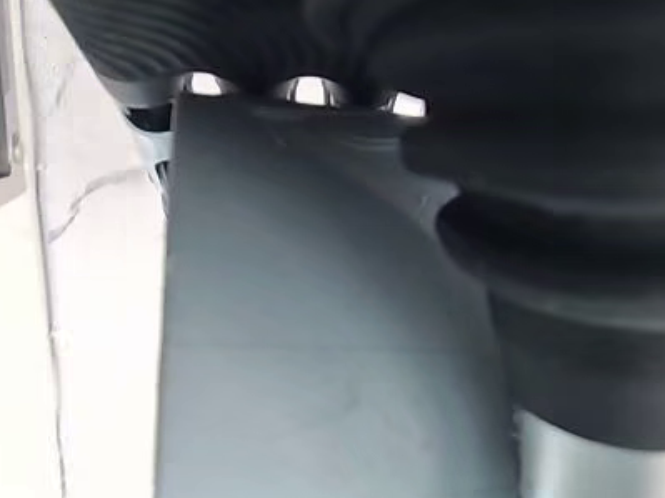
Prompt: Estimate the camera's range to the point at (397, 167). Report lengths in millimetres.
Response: The depth is 82 millimetres.

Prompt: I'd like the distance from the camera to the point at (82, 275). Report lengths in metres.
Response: It's about 0.681 metres away.

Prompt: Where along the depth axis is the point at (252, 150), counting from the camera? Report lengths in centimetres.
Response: That's 8.2 centimetres.

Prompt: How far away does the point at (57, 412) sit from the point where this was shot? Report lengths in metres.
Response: Looks like 0.725 metres.

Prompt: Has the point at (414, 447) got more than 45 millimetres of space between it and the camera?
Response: Yes

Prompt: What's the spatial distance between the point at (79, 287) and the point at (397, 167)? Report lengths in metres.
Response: Around 0.696 metres.

